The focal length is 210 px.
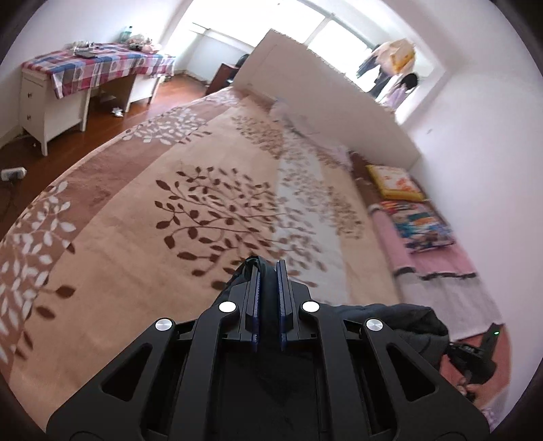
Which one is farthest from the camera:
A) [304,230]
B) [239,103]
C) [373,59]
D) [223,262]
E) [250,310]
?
[373,59]

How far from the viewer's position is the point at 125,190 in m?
0.324

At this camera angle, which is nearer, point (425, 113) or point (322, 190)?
point (322, 190)

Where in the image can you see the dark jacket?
[390,315]

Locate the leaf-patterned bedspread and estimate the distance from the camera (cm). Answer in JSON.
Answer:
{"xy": [153, 221], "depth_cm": 32.3}

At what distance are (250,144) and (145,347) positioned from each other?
785mm

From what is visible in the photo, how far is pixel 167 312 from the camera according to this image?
0.784ft

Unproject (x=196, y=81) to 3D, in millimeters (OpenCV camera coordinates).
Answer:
(-1227, -2273, 2810)

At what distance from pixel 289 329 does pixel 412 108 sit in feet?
9.066

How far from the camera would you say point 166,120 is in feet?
1.882

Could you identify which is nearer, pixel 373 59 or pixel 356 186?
pixel 356 186

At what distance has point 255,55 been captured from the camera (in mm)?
1237

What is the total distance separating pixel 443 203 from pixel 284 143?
1.369 metres

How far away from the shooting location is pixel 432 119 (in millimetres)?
1548

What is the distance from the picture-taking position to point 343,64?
2306mm

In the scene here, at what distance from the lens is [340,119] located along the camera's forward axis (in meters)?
1.470

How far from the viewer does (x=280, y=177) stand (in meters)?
0.707

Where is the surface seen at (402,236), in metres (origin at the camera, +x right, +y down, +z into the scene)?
(0.659, 0.101, 0.868)

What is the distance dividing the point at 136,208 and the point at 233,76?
2.752 metres
